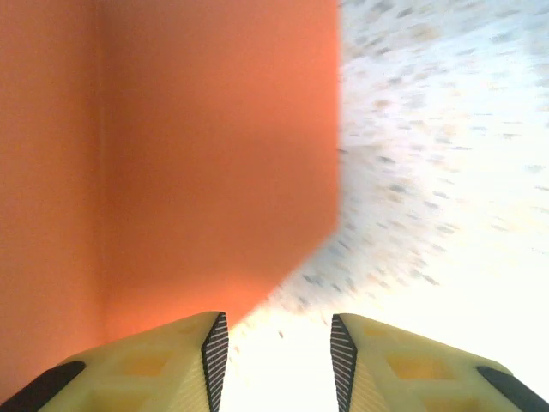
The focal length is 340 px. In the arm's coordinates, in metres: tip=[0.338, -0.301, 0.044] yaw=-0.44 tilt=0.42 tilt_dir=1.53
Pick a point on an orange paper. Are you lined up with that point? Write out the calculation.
Orange paper: pixel (214, 154)
Going straight down, the gripper lands at: (295, 287)
Error right in the image ~ -0.031 m
Error up in the image ~ 0.050 m
Image right, in the arm's axes = (cos(yaw), sin(yaw)) = (cos(-0.44), sin(-0.44)) = (0.905, -0.426)
Image up, in the arm's axes = (-sin(yaw), cos(yaw)) = (0.426, 0.905)
Move = error right * image right + error up * image up = -0.031 * (0.905, -0.426) + 0.050 * (0.426, 0.905) = (-0.007, 0.058) m
Goal = tip + move = (0.338, -0.301) + (-0.007, 0.058) = (0.331, -0.243) m
Length of the move = sqrt((-0.007)**2 + 0.058**2) = 0.058 m
Lined up (within 0.02 m)? 0.058 >= 0.02, so no
